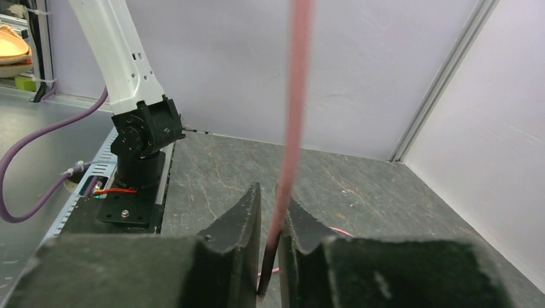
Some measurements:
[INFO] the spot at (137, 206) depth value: 0.414 m.
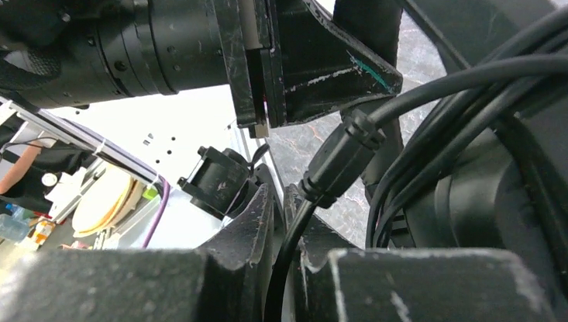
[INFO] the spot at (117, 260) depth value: 0.033 m.
